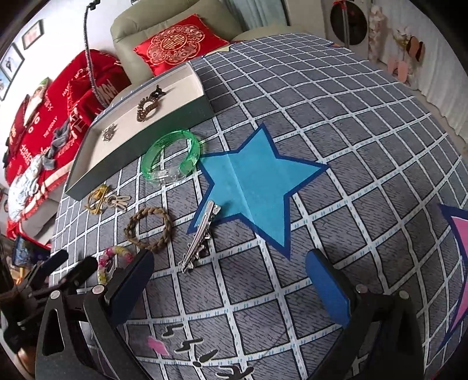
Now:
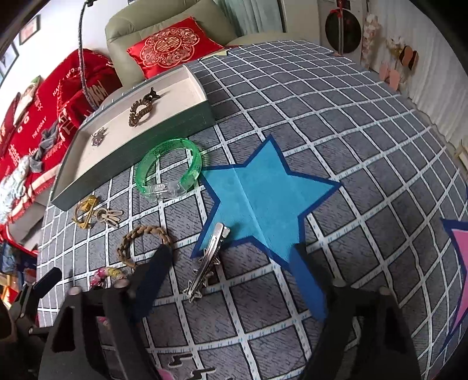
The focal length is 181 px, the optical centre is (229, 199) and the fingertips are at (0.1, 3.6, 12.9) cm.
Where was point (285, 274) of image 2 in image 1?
[269, 248]
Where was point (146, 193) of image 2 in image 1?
[150, 179]
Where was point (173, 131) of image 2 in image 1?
[175, 124]
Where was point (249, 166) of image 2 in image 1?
[241, 152]
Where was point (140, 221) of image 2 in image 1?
[145, 203]
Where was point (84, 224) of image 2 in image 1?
[96, 210]
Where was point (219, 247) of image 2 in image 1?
[209, 224]
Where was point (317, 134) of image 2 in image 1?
[308, 121]
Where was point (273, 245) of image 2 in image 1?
[259, 222]
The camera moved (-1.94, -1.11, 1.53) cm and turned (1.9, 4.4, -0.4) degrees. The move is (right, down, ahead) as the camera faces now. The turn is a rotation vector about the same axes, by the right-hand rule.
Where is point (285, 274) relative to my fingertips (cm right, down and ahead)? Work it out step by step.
Match in image 1: (269, 248)
Lens distortion: too large to triangulate
Depth by eye ≈ 11.4 cm
Right of the camera ≈ 3.9 cm
Down from the camera ≈ 5.2 cm
Offset = (right, down, depth) − fingertips = (3.9, 5.2, 11.4) − (0.1, 3.6, 12.9) = (3.8, 1.6, -1.5) cm
Would closing now pinch that exact spot? maybe
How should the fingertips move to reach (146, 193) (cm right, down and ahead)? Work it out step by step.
Match in image 1: (150, 179)
Lens distortion: small
With the camera's turn undone = (150, 179) rotated by (-1.9, -4.4, 0.4) degrees = (133, 184)
Disparity in x = 133 − 146 = -13 px
Pixels from centre = 133 − 229 = -96 px
Depth = (focal length × move right − pixels from centre × move ahead) ÷ disparity = (181 × (-1.94) − (-96) × 1.53) ÷ (-13) = (-351.14 − (-146.88)) ÷ (-13) = -204.26 ÷ (-13) = 15.7 cm
Right of the camera ≈ -7.8 cm
Down from the camera ≈ -0.5 cm
Offset = (right, down, depth) − fingertips = (-7.8, -0.5, 15.7) − (0.1, 3.6, 12.9) = (-7.9, -4.1, 2.8) cm
Would closing now pinch that exact spot? no
